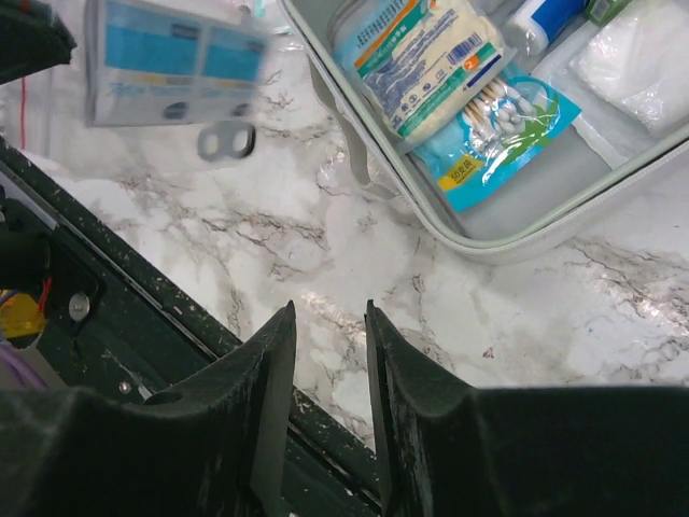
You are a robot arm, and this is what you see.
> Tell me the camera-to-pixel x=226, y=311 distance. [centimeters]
~37.2 cm
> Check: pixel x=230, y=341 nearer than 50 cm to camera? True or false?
true
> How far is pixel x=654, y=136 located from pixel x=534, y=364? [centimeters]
~15.5 cm
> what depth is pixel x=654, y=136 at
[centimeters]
~24.3 cm
